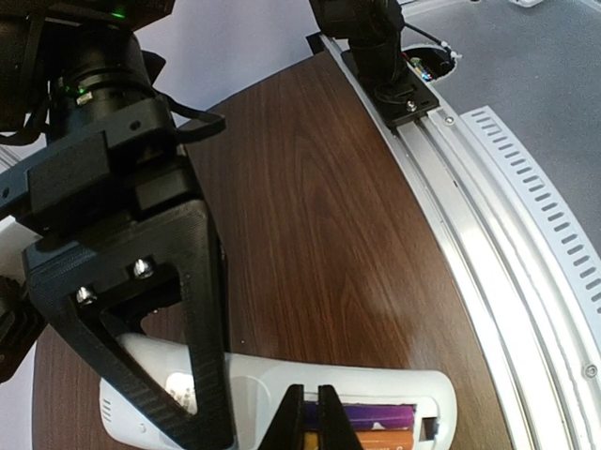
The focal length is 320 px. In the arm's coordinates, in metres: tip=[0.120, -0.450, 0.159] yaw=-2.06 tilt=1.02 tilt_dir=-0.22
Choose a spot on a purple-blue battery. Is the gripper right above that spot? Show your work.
Purple-blue battery: pixel (363, 416)
Where the gripper would land: (318, 398)
Offset right in the picture ≈ 0.013 m
Offset up in the picture ≈ -0.008 m
Picture right, in the arm's axes = (cos(yaw), sin(yaw)) = (cos(-2.06), sin(-2.06)) = (-0.470, -0.883)
Picture up, in the arm's axes = (-sin(yaw), cos(yaw)) = (0.883, -0.470)
Move = offset right × picture right + offset up × picture up = 0.013 × (-0.470, -0.883) + (-0.008) × (0.883, -0.470) = (-0.013, -0.008) m
New position = tip + move = (0.120, -0.450) + (-0.013, -0.008) = (0.107, -0.458) m
Length of the move = √((-0.013)² + (-0.008)²) = 0.015 m
Lined up (within 0.02 m)? 0.015 < 0.02, so yes
